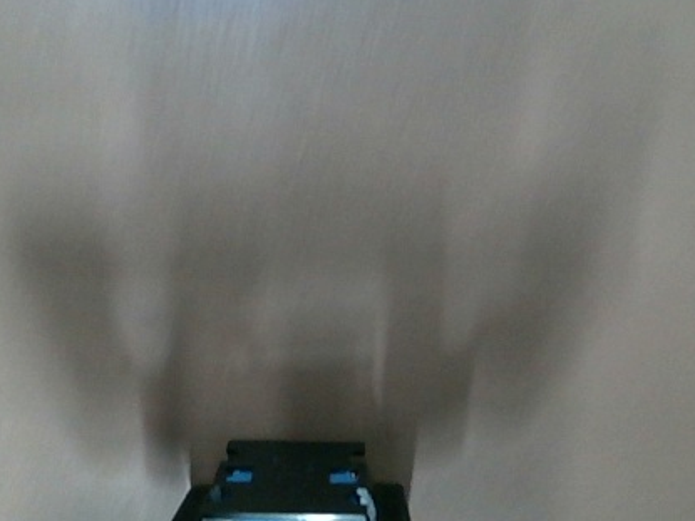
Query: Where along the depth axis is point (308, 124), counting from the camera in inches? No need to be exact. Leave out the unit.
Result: 5
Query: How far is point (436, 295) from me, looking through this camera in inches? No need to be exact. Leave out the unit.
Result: 6
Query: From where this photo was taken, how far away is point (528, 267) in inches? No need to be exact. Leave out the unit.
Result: 6
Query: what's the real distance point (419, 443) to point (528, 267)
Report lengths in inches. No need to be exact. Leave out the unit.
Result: 2
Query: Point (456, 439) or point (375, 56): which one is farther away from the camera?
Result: point (456, 439)
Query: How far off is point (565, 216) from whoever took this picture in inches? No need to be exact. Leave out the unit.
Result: 6
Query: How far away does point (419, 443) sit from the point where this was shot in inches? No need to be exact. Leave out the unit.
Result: 6
